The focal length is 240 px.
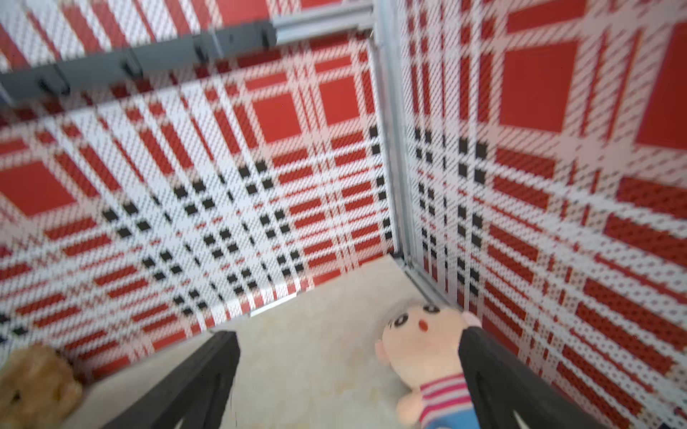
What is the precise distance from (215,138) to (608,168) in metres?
0.481

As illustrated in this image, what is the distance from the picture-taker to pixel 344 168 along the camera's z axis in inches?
19.51

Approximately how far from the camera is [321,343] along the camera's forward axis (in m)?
0.440

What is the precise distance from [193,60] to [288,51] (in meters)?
0.139

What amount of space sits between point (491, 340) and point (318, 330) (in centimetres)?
43.0

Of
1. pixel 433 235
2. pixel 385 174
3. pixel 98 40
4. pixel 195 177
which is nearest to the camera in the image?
pixel 98 40

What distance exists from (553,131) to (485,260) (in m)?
0.197

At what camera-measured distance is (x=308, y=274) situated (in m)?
0.570

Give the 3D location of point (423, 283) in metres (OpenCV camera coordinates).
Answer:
(0.173, 0.149, 0.529)

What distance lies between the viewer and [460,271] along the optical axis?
1.386 ft

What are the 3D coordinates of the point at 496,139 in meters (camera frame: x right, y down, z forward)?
(0.169, -0.074, 0.269)

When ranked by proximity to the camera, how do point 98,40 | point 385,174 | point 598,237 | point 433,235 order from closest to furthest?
point 598,237 → point 98,40 → point 433,235 → point 385,174

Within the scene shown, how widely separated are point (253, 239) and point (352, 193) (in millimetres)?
227

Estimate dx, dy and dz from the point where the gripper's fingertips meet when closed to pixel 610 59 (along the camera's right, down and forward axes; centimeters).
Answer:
(18.0, -14.7, 6.7)

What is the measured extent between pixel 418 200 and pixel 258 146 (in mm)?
317

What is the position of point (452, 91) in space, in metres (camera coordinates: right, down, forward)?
(0.134, -0.140, 0.301)

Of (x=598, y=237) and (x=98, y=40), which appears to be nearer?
(x=598, y=237)

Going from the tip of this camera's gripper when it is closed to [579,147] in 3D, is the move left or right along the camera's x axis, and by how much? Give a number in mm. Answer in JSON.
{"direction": "right", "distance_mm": 190}

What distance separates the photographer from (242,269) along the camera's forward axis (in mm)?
519

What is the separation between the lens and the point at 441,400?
0.884 feet

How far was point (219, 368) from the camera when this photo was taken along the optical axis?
8.6 centimetres

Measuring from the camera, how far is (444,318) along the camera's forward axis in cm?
31.9

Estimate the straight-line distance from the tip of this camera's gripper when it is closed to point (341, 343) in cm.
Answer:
37.9

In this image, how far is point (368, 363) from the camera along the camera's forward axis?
392mm

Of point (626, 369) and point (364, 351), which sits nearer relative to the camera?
point (626, 369)

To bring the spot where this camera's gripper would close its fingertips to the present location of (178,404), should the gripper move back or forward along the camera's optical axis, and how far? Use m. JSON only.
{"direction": "back", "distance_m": 0.030}

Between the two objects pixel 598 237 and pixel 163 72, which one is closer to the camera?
pixel 598 237
